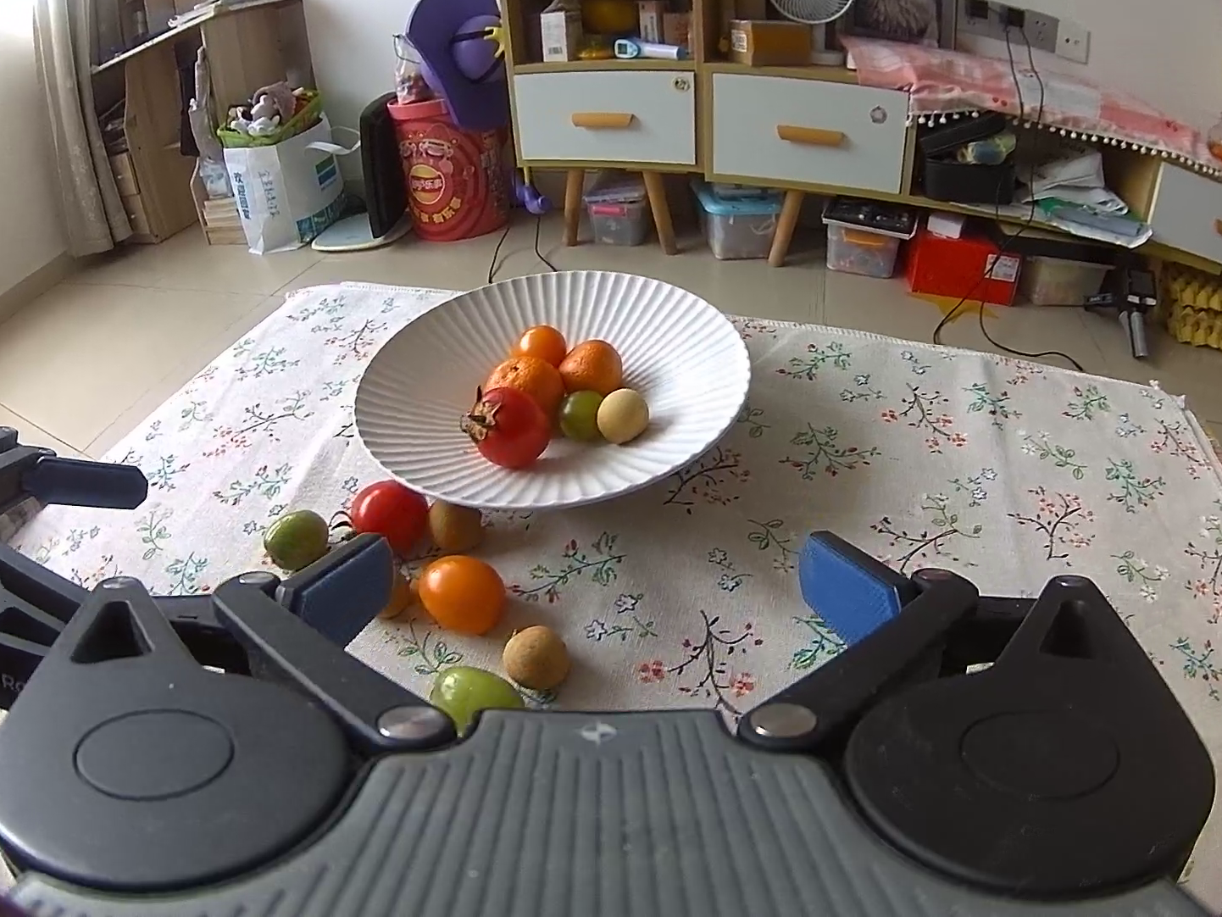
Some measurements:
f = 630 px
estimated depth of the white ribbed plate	362 millimeters
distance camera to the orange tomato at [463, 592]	242 millimeters
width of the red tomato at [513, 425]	37 millimeters
